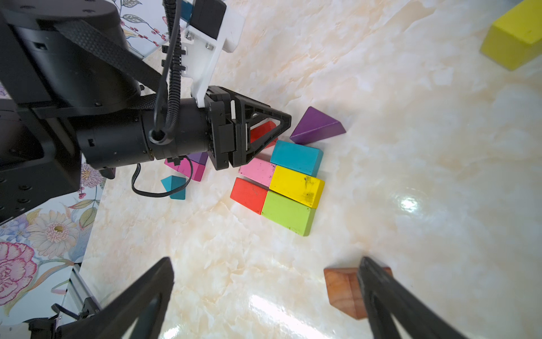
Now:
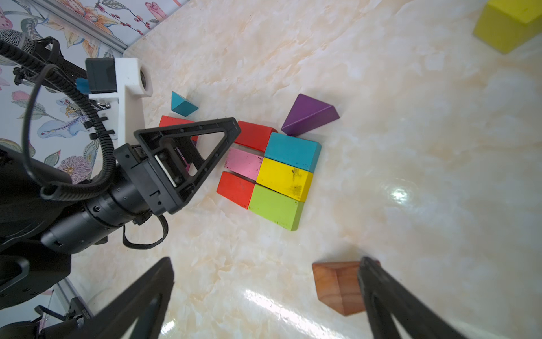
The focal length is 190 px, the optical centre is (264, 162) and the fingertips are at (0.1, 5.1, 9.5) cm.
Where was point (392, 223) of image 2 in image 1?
[403, 231]
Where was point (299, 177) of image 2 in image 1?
[311, 184]
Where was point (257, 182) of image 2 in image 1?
[270, 188]
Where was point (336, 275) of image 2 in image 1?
[348, 280]
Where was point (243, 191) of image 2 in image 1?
[256, 197]
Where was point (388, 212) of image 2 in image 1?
[398, 220]
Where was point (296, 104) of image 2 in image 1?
[305, 116]
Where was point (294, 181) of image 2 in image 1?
[306, 188]
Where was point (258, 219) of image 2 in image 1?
[270, 224]
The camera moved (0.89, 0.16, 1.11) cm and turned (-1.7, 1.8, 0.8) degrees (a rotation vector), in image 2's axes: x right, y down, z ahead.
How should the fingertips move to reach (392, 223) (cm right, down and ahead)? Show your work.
Same point in image 1: (403, 231)
Lens distortion: small
Without the rotation = (403, 231) rotated by (1.7, -1.8, -0.8) degrees = (394, 221)
Parallax in x = 394 − 392 = 2 px, too small to triangulate
Depth by eye ≈ 16.1 cm
Right of the camera ≈ 10.9 cm
Down from the camera ≈ 4.8 cm
From the fingertips = (right, down, depth) − fingertips = (10.9, 4.8, 16.1) − (0.1, 5.1, 9.5) = (10.8, -0.3, 6.6) cm
If I closed now, would that point be between the fingertips? no
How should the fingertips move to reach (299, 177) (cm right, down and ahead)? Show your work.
Same point in image 1: (311, 184)
Lens distortion: small
Without the rotation = (311, 184) rotated by (1.7, -1.8, -0.8) degrees = (305, 178)
Parallax in x = 305 − 299 = 6 px, too small to triangulate
Depth by eye ≈ 20.0 cm
Right of the camera = (x − centre x) × depth ÷ focal length = (299 − 264) × 20.0 ÷ 190 = 3.7 cm
Down from the camera = (y − centre y) × depth ÷ focal length = (177 − 162) × 20.0 ÷ 190 = 1.6 cm
From the fingertips = (right, down, depth) − fingertips = (3.7, 1.6, 20.0) − (0.1, 5.1, 9.5) = (3.6, -3.5, 10.5) cm
If I closed now, would that point be between the fingertips? no
